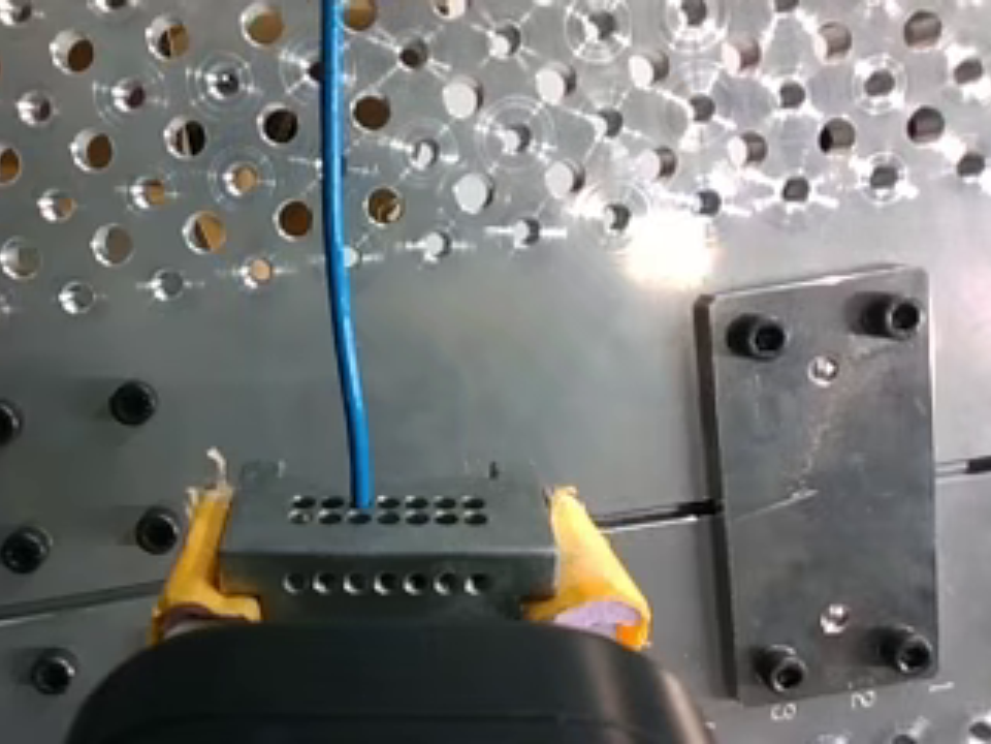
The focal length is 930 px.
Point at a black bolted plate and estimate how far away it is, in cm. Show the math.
Pixel: (819, 478)
Edges: (810, 277), (832, 692)
Size in pixels = √((832 - 810)² + (692 - 277)²) = 416 px
True size ≈ 10.1 cm
Distance = focal length · true size / size in pixels = 930 · 10.1 / 416 = 22.6 cm
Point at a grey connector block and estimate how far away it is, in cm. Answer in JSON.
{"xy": [388, 544], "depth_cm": 11.0}
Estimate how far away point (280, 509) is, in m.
0.12
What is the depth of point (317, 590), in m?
0.11
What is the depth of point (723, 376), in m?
0.21
